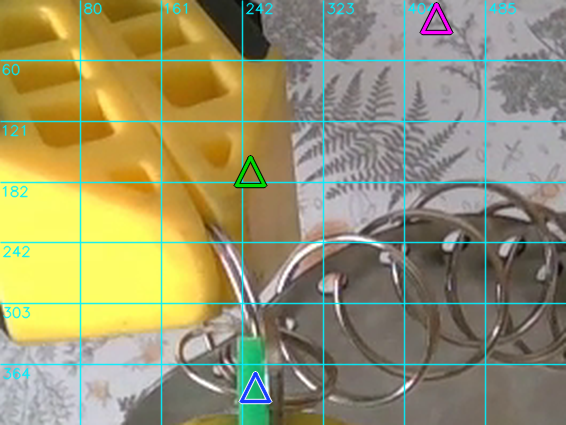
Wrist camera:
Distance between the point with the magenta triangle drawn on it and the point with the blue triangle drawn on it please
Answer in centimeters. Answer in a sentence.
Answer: My estimate is 52.9 centimetres.
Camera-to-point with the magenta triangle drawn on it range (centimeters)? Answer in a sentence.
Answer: The depth is 57.7 centimetres.
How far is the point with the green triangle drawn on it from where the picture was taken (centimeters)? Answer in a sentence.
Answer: Its depth is about 11.2 centimetres.
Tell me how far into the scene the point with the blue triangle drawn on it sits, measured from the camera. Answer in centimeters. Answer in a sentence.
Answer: It's 8.1 centimetres away.
